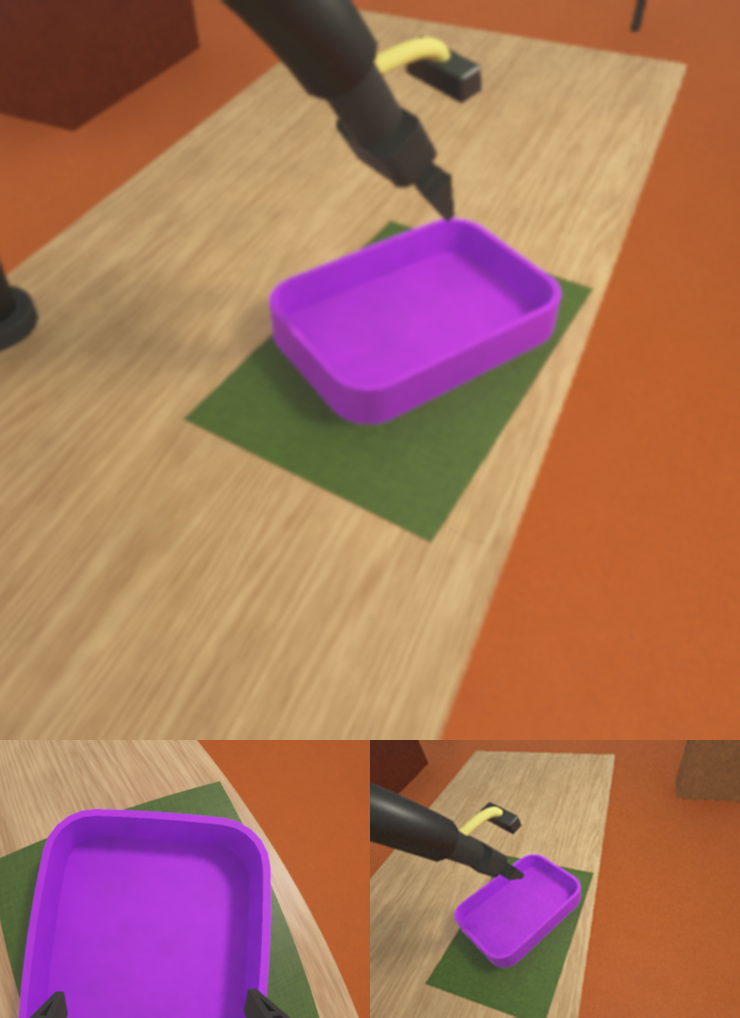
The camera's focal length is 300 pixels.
How big is the depth gap between the point at x=352, y=891 and the tray located at x=150, y=971? I need it in inches. Tell me briefly.
Roughly 31.1 inches.
i need the depth for the point at x=133, y=874
I need it in inches. Tell me briefly.
The point at x=133, y=874 sits about 10.5 inches away.
What's the z-distance of the point at x=319, y=798 from the camera? I need it in inches. Tell me briefly.
45.1 inches.
Compare the depth of the point at x=343, y=756 and the point at x=200, y=808; which is closer to the camera? Tell me briefly.
The point at x=200, y=808 is the nearer one.
